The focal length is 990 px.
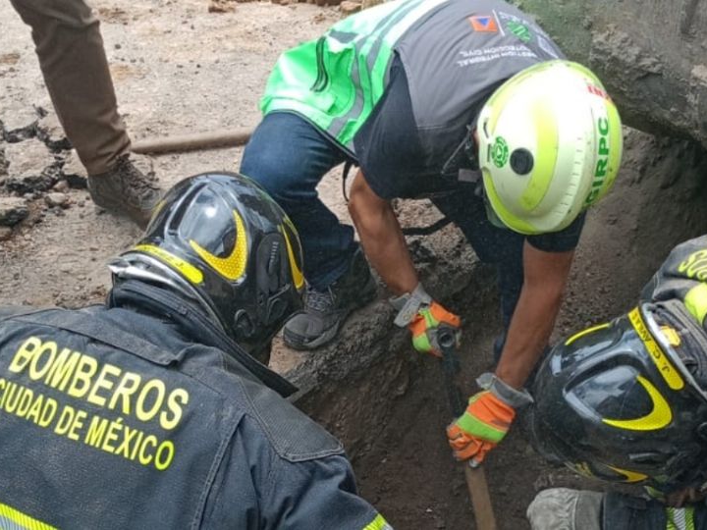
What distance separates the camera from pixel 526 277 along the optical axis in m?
2.97

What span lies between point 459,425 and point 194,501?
1.55 meters

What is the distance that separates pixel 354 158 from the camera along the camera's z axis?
336 centimetres

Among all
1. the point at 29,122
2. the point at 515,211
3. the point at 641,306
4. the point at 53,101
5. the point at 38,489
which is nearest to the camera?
the point at 38,489

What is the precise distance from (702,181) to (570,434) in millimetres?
2078

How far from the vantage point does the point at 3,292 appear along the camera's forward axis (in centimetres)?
363

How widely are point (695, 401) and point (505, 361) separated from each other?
3.05 feet

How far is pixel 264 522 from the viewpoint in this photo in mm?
1752

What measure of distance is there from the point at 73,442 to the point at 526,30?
75.2 inches

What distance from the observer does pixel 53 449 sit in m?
1.80

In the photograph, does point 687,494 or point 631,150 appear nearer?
point 687,494

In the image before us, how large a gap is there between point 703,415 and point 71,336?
4.49 feet

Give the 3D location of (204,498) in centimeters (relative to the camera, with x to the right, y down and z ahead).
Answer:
(-26, 41, 173)

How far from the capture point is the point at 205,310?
1982 millimetres

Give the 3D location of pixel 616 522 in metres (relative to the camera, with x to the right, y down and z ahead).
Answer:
(0.68, 0.67, 2.58)

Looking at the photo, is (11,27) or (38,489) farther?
(11,27)

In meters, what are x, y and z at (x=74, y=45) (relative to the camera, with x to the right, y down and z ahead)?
(-1.02, -0.80, 3.58)

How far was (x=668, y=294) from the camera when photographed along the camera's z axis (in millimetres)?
2329

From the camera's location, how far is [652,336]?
7.33 feet

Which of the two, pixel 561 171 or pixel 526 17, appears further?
pixel 526 17

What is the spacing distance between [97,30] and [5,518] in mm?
2270

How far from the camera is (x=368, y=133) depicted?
3085mm

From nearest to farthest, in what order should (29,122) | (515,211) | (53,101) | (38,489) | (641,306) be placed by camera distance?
(38,489) < (641,306) < (515,211) < (53,101) < (29,122)
